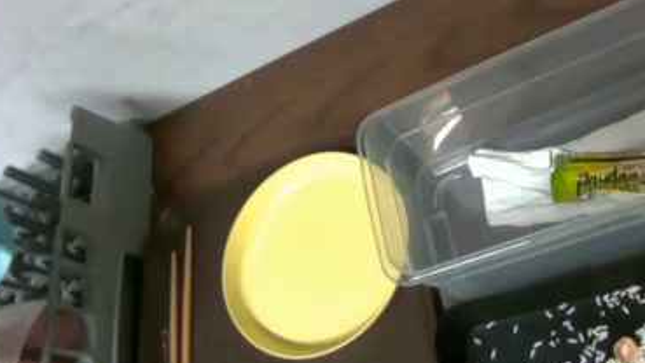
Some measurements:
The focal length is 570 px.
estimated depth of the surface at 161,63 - 25.1 inches
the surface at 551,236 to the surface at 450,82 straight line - 5.1 inches
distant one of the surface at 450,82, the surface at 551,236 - the surface at 450,82
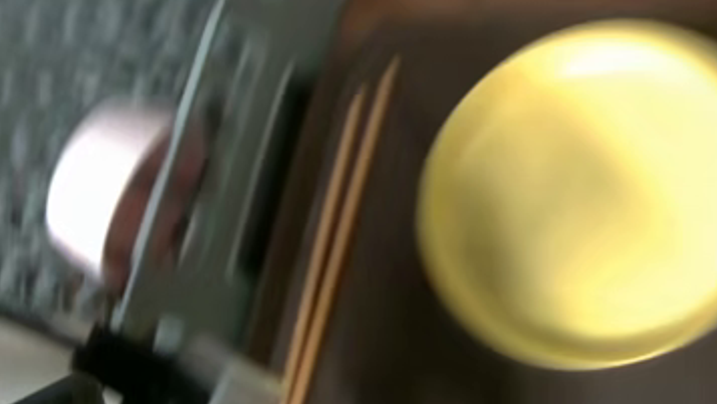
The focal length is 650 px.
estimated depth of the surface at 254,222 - 17.4 inches
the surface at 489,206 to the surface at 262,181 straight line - 6.1 inches
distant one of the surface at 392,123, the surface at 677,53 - the surface at 392,123
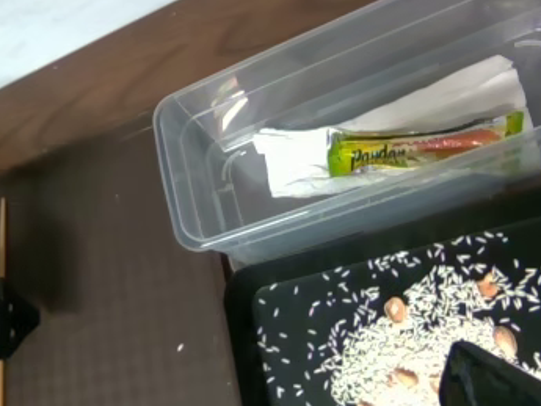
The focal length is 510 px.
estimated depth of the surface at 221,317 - 16.8 inches
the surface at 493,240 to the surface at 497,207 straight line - 0.9 inches
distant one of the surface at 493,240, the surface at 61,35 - the surface at 61,35
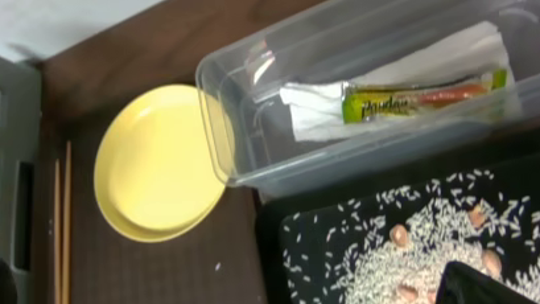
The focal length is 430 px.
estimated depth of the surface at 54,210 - 20.7 inches
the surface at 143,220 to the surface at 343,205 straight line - 8.9 inches
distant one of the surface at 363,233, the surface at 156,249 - the surface at 156,249
